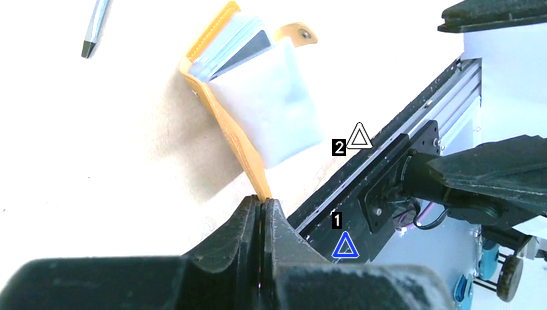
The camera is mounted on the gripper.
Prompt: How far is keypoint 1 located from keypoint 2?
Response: I get 135 mm.

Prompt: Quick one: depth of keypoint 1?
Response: Somewhere near 344 mm.

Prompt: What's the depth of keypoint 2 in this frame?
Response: Roughly 332 mm.

